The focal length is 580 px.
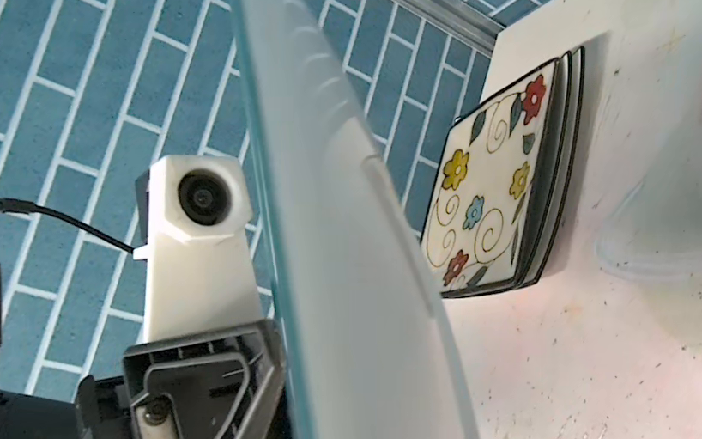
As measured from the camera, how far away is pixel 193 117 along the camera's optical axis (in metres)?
0.714

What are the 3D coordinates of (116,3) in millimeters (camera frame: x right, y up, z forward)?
(-234, 206, 701)

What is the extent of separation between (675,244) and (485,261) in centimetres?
19.6

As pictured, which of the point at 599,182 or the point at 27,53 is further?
the point at 27,53

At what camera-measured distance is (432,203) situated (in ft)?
2.265

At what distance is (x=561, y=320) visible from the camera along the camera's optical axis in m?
0.460

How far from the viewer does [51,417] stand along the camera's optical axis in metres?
0.263

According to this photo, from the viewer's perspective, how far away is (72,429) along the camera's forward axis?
26.2cm

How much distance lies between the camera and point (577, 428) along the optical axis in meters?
0.403

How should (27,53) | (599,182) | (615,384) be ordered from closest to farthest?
(615,384), (599,182), (27,53)

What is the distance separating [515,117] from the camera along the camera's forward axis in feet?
1.885

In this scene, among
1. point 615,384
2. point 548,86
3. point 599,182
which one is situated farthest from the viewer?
point 548,86

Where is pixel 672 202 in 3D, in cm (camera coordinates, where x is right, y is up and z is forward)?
(23.3, 1.2, 38.3)

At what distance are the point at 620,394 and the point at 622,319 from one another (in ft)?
0.174

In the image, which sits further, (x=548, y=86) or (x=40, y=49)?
(x=40, y=49)

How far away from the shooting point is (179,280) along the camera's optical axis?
23.3cm

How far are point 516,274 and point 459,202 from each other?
0.176 metres

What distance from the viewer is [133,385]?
195mm

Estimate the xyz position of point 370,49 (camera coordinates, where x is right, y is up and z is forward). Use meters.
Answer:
(0.035, 0.199, 0.778)

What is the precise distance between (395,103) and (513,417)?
0.433 metres

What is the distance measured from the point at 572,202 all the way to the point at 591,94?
102mm

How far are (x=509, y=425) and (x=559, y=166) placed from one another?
0.727 feet

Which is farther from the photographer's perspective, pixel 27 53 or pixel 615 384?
pixel 27 53
